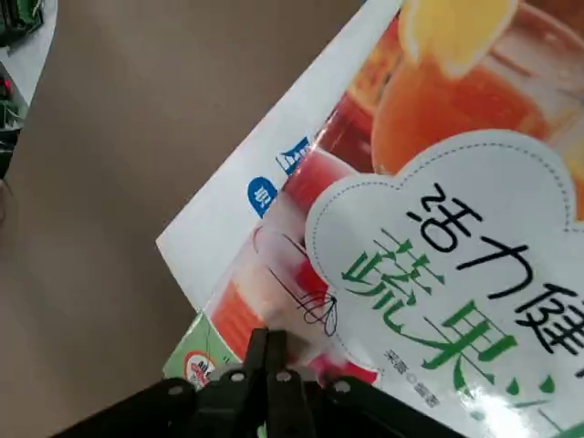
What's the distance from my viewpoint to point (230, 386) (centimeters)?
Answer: Looks like 10.4 cm.
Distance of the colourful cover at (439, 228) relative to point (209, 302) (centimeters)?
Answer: I'd say 11.2 cm.
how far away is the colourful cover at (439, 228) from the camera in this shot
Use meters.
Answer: 0.114 m.
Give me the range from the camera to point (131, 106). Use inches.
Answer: About 10.1 in from the camera.
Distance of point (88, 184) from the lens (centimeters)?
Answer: Looks like 29.9 cm.
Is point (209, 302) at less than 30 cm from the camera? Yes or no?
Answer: yes
